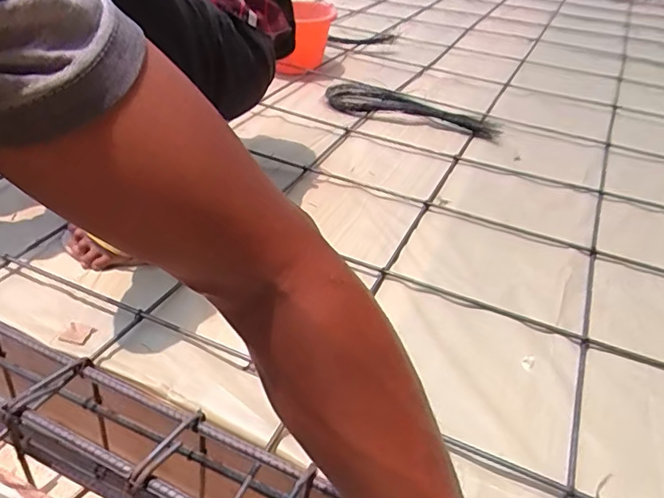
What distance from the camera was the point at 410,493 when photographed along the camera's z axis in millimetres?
266

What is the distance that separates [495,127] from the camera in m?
1.13

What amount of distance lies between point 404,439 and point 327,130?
35.50 inches

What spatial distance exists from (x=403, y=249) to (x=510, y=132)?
50.8cm

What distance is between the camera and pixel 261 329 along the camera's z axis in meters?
0.26

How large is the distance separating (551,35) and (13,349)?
1919 millimetres

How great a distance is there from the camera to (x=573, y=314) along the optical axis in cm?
70.0

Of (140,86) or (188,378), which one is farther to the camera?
(188,378)

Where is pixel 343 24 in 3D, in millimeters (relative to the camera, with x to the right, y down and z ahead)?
(36, -701, 1580)

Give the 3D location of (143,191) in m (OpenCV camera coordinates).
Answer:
(-0.074, -0.023, 0.199)

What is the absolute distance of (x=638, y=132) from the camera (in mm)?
1179

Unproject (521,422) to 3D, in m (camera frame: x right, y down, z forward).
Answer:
(0.218, 0.200, 0.582)

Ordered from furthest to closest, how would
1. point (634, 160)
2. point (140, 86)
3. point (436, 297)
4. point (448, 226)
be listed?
1. point (634, 160)
2. point (448, 226)
3. point (436, 297)
4. point (140, 86)

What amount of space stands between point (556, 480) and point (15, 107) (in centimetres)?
55.8

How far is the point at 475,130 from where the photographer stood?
1131mm

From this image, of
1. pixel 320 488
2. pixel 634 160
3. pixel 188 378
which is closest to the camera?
pixel 320 488

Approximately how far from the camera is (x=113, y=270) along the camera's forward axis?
75.0cm

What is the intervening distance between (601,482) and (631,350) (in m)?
0.19

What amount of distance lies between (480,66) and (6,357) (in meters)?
1.46

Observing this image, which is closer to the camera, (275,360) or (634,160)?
(275,360)

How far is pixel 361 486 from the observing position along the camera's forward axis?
27.5 centimetres

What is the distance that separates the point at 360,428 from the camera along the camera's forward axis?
0.26 meters

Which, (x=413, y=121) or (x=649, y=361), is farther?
(x=413, y=121)
